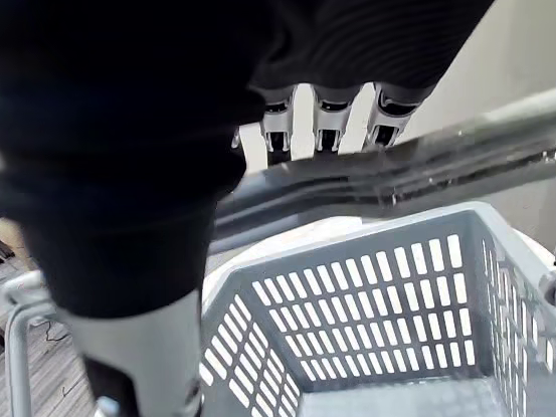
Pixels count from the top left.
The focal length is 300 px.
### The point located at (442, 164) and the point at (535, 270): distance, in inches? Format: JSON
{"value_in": 4.9}

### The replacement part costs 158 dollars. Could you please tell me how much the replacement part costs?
The replacement part costs 158 dollars.

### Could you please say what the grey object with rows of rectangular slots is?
A plastic basket

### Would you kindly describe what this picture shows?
A black and white robotic hand is seen up close near a shiny bar, with a grey plastic basket below it.

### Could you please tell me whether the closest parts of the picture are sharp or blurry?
Somewhat blurry

